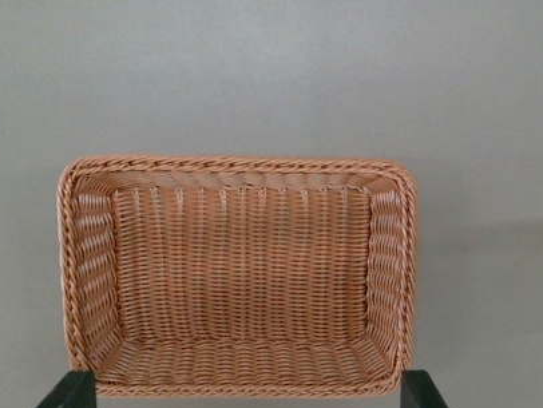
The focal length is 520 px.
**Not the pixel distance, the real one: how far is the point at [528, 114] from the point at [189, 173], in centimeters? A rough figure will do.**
36

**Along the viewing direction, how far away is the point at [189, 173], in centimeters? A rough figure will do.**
51

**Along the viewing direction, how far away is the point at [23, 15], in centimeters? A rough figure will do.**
52

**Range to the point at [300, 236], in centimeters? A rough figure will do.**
56

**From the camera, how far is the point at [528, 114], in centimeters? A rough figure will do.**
54

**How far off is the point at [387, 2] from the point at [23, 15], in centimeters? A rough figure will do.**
37

